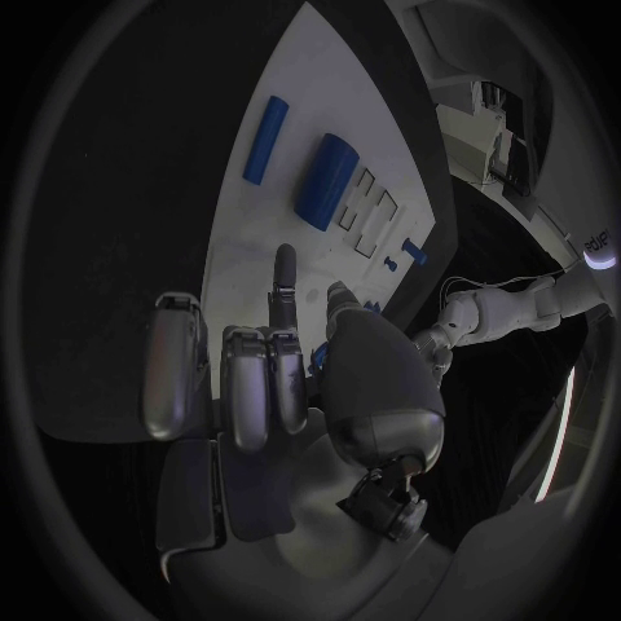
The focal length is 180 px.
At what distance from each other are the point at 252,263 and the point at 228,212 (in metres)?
0.041

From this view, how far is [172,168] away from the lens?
8.3cm

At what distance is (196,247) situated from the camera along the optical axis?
12.3cm

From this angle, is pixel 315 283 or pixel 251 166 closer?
pixel 251 166

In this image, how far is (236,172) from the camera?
0.351 ft

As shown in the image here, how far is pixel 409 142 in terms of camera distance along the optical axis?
6.41 inches

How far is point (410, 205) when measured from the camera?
0.230 meters

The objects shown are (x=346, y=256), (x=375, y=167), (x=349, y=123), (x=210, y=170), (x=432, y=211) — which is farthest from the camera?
(x=432, y=211)

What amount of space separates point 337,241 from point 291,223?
0.066 m

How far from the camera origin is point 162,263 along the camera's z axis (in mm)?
112

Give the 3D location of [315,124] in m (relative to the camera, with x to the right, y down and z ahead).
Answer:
(0.007, -0.122, 0.112)

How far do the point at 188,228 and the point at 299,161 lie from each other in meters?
0.100

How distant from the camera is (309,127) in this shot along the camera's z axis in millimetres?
112

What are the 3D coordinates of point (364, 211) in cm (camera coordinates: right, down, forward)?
(6.3, -8.7, 17.5)

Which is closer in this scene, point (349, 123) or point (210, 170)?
point (210, 170)

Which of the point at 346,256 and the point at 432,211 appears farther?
the point at 432,211

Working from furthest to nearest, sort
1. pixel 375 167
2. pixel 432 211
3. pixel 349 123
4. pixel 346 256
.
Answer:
pixel 432 211
pixel 346 256
pixel 375 167
pixel 349 123

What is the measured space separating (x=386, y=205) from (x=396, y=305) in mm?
313

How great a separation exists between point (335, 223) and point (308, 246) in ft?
0.122

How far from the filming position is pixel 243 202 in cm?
12.3

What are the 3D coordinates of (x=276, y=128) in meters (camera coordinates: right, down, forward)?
(-0.020, -0.096, 0.091)

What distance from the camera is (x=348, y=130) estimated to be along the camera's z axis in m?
0.126

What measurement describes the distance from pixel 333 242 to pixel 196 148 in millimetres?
157
